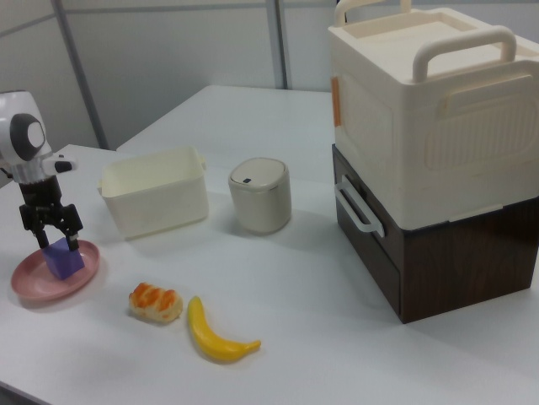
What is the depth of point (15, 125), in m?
0.93
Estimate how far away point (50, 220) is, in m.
1.09
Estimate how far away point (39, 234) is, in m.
1.15
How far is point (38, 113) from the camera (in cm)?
103.9
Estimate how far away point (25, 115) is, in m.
0.98
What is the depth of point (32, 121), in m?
0.97
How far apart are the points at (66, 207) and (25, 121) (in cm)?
20.7
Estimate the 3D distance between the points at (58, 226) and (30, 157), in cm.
18.4
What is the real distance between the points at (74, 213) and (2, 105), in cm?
25.6
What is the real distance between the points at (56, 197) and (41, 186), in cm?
4.1
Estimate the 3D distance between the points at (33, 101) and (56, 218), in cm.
24.8
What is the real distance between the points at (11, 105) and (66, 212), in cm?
23.7
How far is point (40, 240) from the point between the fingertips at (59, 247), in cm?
4.7
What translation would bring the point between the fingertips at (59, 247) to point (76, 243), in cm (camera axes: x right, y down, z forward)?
4.8, -1.2, -2.7
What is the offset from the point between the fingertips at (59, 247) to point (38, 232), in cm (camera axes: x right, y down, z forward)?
-4.7, -3.4, 0.1
